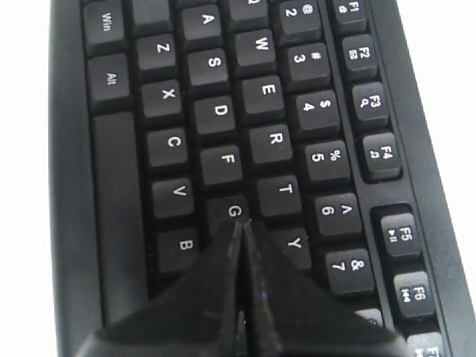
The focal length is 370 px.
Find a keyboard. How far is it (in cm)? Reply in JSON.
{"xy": [204, 113], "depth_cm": 13.6}
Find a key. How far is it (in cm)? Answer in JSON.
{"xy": [108, 72], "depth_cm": 14.2}
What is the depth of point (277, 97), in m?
0.14
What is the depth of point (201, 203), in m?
0.13
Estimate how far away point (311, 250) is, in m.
0.13
